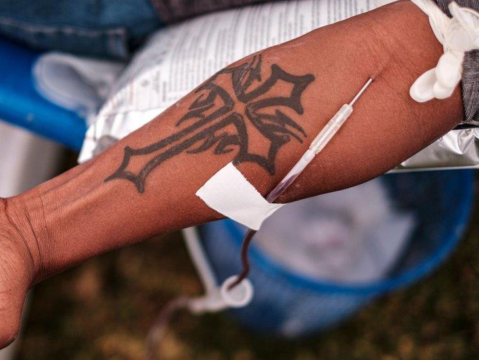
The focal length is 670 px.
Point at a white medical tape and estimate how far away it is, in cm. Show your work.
Pixel: (236, 198)
Edge pixels: (207, 180), (267, 217)
Size in pixels = sqrt((267 - 207)^2 + (217 - 180)^2) = 70 px
Physical size: about 4.2 cm
Depth = focal length * physical size / size in pixels = 670 * 4.2 / 70 = 40.2 cm
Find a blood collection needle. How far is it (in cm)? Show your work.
Pixel: (317, 145)
Edge pixels: (269, 202), (371, 77)
Size in pixels = sqrt((371 - 269)^2 + (202 - 77)^2) = 161 px
Physical size: about 9.5 cm
Depth = focal length * physical size / size in pixels = 670 * 9.5 / 161 = 39.5 cm
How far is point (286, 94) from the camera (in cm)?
40.2
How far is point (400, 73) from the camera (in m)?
0.40
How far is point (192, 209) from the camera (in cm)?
41.6
